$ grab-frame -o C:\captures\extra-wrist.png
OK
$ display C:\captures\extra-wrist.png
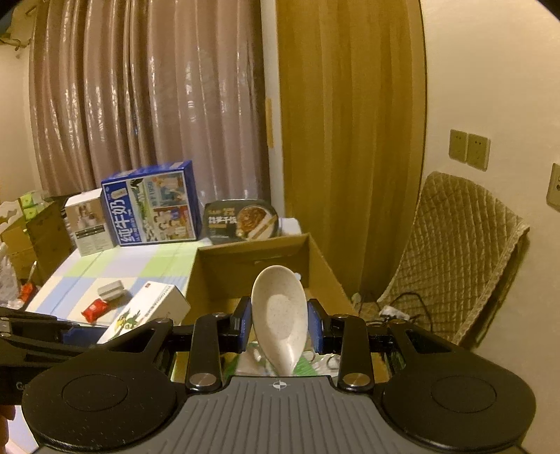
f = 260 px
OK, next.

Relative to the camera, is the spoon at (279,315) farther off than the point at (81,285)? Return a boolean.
False
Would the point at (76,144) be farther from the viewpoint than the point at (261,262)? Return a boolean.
True
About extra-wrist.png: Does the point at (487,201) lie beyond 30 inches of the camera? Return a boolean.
False
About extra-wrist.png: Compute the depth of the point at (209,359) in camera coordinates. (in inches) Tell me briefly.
About 2.6 inches from the camera.
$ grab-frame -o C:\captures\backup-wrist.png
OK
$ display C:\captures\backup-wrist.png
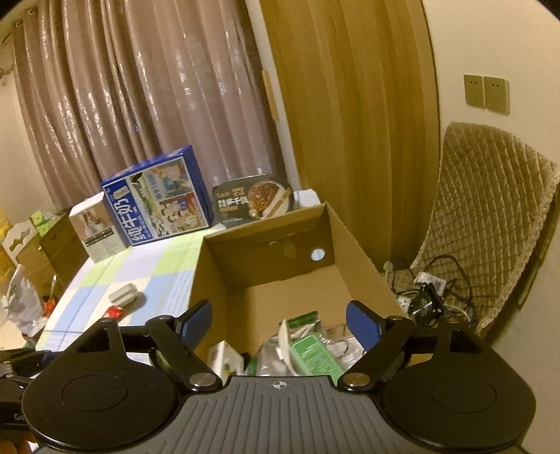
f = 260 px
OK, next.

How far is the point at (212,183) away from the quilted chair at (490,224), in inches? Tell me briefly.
Roughly 59.1 inches in a straight line.
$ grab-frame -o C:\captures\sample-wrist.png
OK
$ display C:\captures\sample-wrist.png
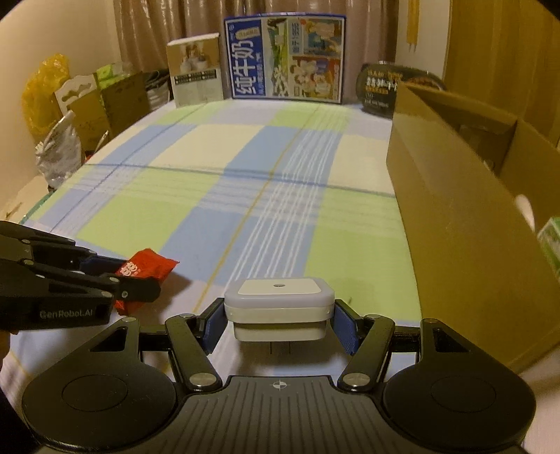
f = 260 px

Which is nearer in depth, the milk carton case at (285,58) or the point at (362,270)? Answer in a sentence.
The point at (362,270) is nearer the lens.
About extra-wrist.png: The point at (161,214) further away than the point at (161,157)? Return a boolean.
False
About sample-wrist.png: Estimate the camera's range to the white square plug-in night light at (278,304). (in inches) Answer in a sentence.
The camera is 4.5 inches from the white square plug-in night light at (278,304).
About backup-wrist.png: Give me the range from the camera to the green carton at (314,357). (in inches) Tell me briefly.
Somewhere near 9.3 inches.
